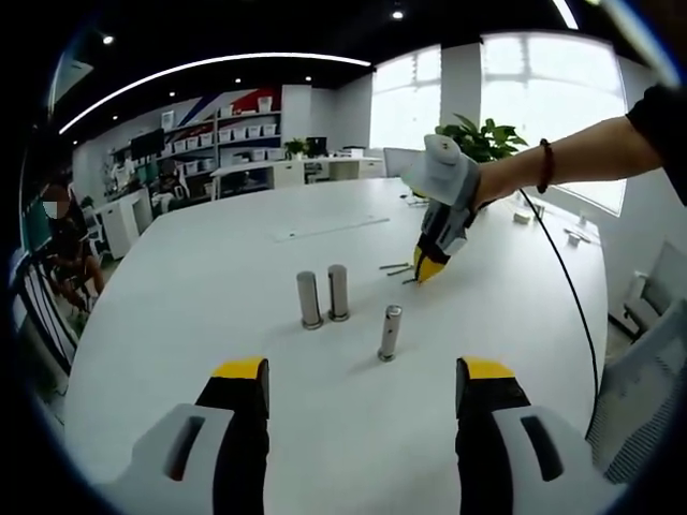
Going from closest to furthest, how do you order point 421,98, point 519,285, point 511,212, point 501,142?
point 519,285 < point 501,142 < point 511,212 < point 421,98

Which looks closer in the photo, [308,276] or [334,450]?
[334,450]

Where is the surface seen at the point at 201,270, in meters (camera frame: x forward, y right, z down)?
(0.344, -0.283, 0.017)

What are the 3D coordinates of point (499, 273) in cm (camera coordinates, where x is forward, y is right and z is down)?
(36.6, 26.6, 2.1)

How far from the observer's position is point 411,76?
9.091 ft

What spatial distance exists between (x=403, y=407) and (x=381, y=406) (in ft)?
0.062

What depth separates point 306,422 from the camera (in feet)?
0.493

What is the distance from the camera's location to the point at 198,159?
372.8 cm

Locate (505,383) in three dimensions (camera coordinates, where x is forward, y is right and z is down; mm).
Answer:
(70, 62, 51)

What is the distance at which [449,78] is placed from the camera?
84.55 inches

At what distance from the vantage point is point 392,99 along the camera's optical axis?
332.1cm

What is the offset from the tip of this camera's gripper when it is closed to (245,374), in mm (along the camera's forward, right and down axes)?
(-33, -52, -9)

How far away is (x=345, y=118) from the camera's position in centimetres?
477.8

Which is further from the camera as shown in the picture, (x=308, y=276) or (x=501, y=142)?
(x=501, y=142)

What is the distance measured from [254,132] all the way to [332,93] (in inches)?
93.68

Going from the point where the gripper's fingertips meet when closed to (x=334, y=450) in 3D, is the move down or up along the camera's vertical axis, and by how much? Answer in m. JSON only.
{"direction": "down", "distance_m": 0.086}

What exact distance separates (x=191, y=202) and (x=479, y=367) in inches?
187.49

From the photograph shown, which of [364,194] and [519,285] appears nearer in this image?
[519,285]

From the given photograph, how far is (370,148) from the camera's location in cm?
413.3

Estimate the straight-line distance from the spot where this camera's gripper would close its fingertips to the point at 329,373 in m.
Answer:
0.099

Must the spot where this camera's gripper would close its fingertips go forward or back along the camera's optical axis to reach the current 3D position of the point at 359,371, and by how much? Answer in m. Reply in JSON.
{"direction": "forward", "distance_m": 0.085}

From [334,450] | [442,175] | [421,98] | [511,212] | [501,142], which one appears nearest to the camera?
[334,450]

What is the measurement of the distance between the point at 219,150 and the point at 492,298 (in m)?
5.429

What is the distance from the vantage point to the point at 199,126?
3461mm

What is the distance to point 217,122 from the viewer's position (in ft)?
11.795

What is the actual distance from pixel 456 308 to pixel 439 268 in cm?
6.0

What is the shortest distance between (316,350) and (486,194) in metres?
0.263
